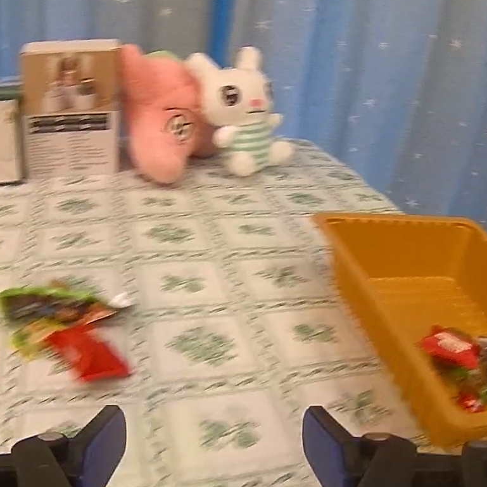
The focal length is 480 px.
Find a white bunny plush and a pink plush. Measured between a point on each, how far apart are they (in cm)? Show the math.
White bunny plush: at (236, 101), depth ≈ 61.2 cm
Pink plush: at (166, 126), depth ≈ 62.7 cm
Offset in the image plane ≈ 10.3 cm
Depth offset = 62.7 − 61.2 = 1.5 cm
Total distance = √(offset in the image plane² + depth offset²) = √(10.3² + 1.5²) = 10.4 cm
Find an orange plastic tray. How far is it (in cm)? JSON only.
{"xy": [409, 275], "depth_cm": 49.3}
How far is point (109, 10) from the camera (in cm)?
75.7
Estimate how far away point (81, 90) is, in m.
0.57
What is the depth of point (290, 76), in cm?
80.3
